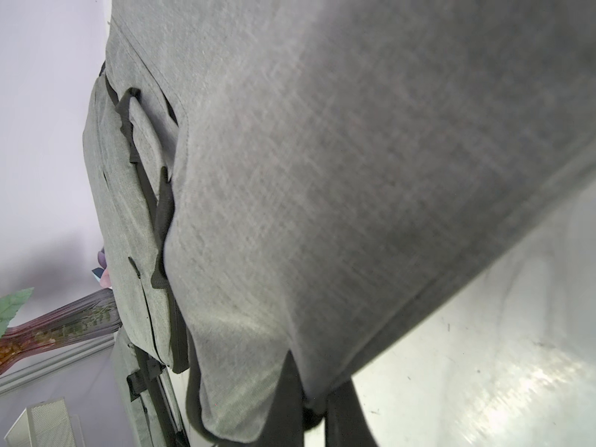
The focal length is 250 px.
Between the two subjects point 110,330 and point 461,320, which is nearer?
point 461,320

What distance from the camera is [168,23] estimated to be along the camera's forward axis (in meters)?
0.16

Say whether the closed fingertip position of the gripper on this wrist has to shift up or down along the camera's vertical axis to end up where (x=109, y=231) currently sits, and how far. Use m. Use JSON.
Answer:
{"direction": "up", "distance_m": 0.037}

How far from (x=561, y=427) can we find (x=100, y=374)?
1049mm

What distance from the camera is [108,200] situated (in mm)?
381

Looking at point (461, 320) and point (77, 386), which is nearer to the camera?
point (461, 320)

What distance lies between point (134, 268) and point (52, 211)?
376mm

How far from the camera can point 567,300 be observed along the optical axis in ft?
0.30

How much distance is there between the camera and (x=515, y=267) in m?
0.10

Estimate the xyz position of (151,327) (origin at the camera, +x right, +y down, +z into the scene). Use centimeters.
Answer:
(-20.4, 13.5, 36.5)

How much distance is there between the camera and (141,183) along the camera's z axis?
0.29 meters

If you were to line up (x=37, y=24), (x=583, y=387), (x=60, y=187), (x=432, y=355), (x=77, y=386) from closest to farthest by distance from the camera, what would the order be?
1. (x=583, y=387)
2. (x=432, y=355)
3. (x=37, y=24)
4. (x=60, y=187)
5. (x=77, y=386)

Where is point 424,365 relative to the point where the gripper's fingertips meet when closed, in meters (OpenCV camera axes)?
(0.064, 0.023, 0.038)

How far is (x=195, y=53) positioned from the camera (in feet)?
0.45

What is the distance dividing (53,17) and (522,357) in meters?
0.67

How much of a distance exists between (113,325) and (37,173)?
0.35 meters

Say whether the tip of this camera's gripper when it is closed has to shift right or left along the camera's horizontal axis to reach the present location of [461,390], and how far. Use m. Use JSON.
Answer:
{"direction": "right", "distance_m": 0.077}

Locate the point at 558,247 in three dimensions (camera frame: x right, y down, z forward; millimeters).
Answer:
(100, 9, 90)

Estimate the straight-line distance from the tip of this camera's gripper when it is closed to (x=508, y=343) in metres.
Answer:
0.09

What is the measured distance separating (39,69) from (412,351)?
64.9 centimetres

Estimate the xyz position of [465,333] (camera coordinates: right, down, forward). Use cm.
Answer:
(8.2, 5.0, 11.8)

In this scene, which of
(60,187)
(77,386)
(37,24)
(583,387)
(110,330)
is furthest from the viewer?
(77,386)

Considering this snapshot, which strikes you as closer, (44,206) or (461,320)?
(461,320)

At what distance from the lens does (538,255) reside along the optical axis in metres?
0.09

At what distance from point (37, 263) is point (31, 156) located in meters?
0.25

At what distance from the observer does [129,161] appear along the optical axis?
0.962 feet

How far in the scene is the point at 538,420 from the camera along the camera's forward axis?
0.10 m
